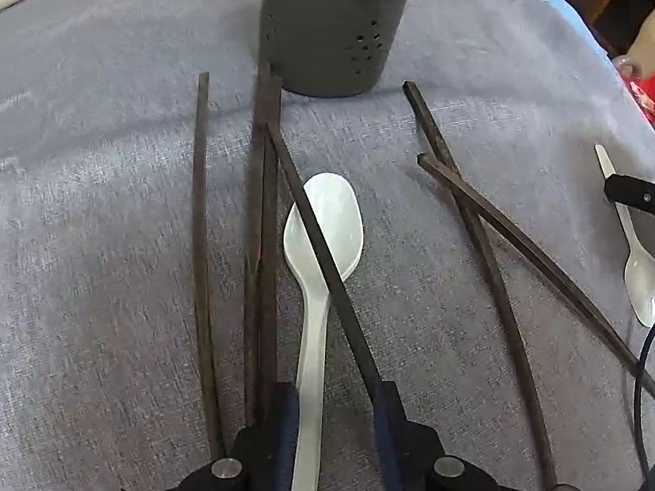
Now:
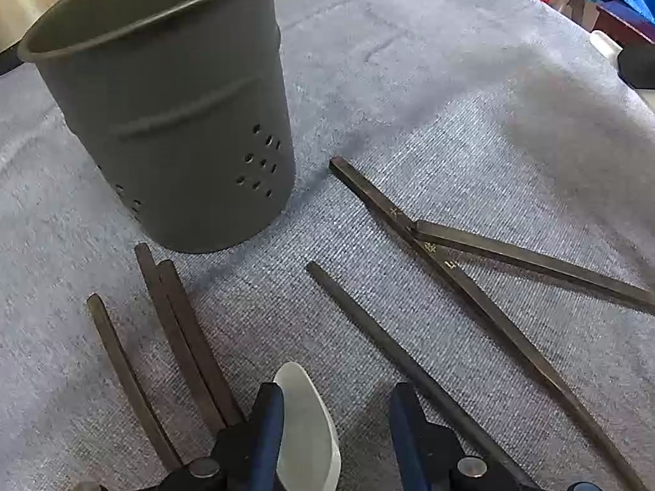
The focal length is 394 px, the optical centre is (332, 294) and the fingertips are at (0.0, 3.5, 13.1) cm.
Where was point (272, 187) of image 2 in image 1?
[362, 70]
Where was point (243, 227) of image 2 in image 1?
[331, 84]
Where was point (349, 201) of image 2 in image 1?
[406, 109]
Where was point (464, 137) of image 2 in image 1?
[505, 121]
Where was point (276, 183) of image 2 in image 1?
[365, 70]
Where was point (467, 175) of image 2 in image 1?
[494, 142]
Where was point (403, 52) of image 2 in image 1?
[493, 60]
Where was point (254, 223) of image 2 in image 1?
[339, 85]
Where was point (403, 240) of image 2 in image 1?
[430, 147]
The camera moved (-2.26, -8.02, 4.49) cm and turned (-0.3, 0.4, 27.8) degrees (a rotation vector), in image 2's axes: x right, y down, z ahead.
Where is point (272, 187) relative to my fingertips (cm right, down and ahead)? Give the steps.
In image 1: (362, 70)
Lens distortion: too large to triangulate
Depth by eye ≈ 15.5 cm
Right of the camera = (x − centre x) × depth ÷ focal length = (272 − 332) × 15.5 ÷ 394 = -2.4 cm
Down from the camera = (y − centre y) × depth ÷ focal length = (187 − 294) × 15.5 ÷ 394 = -4.2 cm
Offset = (right, down, depth) − fingertips = (-2.4, -4.2, 15.5) − (0.0, 3.5, 13.1) = (-2.4, -7.7, 2.4) cm
Would the fingertips close on that exact spot? no
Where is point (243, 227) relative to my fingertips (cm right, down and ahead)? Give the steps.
In image 1: (331, 84)
Lens distortion: too large to triangulate
Depth by eye ≈ 16.2 cm
Right of the camera = (x − centre x) × depth ÷ focal length = (243 − 332) × 16.2 ÷ 394 = -3.7 cm
Down from the camera = (y − centre y) × depth ÷ focal length = (227 − 294) × 16.2 ÷ 394 = -2.8 cm
Offset = (right, down, depth) − fingertips = (-3.7, -2.8, 16.2) − (0.0, 3.5, 13.1) = (-3.7, -6.3, 3.1) cm
Would the fingertips close on that exact spot? no
